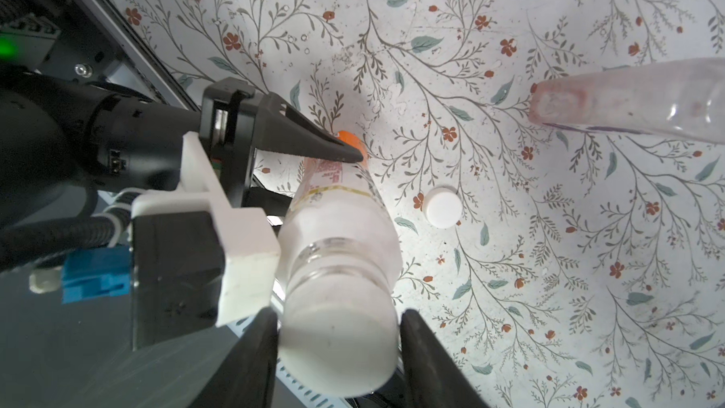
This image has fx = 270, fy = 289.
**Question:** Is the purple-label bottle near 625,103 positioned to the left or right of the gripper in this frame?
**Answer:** right

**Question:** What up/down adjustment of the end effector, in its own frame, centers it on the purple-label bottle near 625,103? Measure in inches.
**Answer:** up: 1.8

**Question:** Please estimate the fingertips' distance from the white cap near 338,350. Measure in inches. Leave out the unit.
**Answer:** 0.4

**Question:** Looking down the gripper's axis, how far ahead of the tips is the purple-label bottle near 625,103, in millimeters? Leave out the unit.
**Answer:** 121

